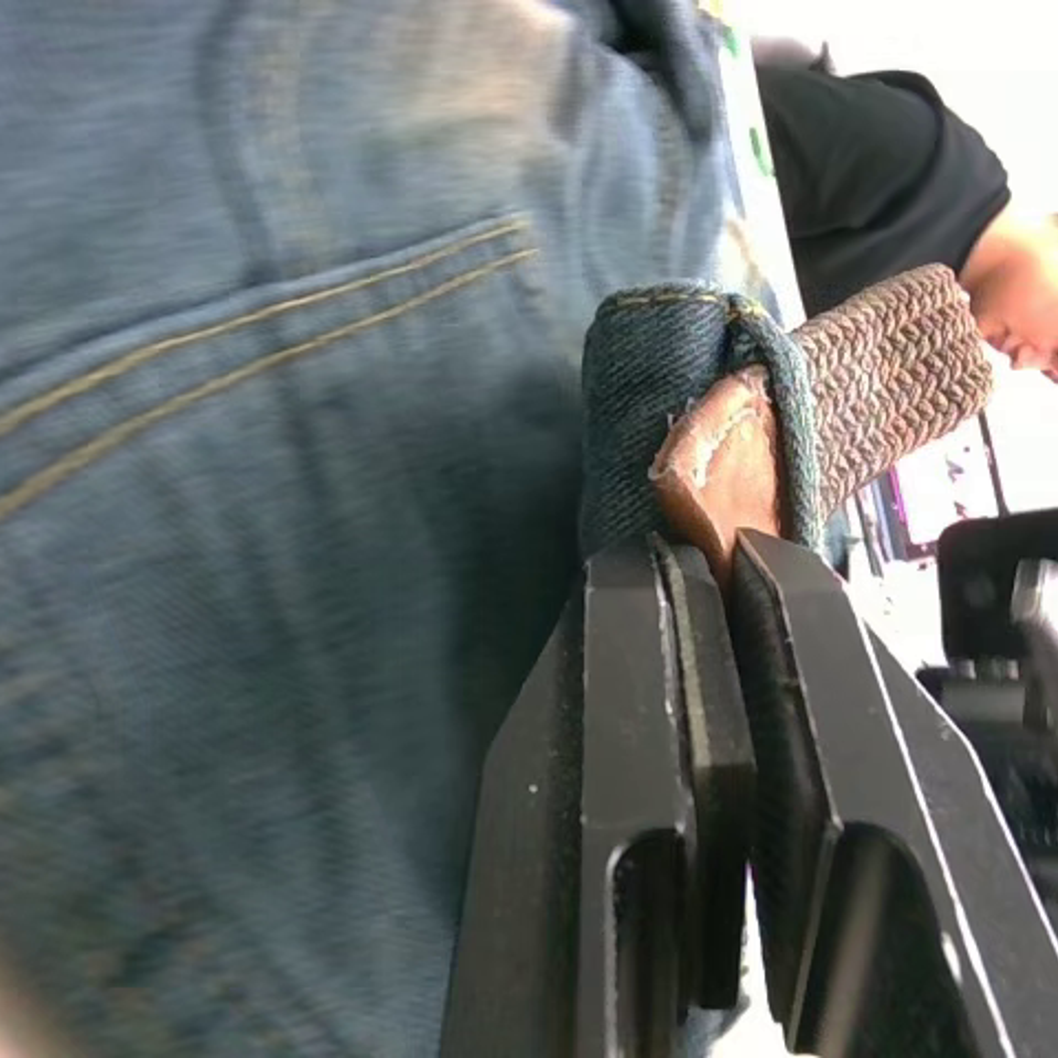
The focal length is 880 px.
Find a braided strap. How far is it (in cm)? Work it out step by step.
Position in the image: (900, 373)
Opposite edges: (838, 307), (917, 448)
Span in the image = √((917 − 838)² + (448 − 307)²) = 162 px
True span ≈ 3.0 cm
Distance from the camera = focal length × true span / span in the image = 880 × 3.0 / 162 = 16.3 cm
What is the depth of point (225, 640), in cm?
9.7
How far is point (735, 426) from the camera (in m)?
0.102
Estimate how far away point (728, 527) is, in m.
0.096
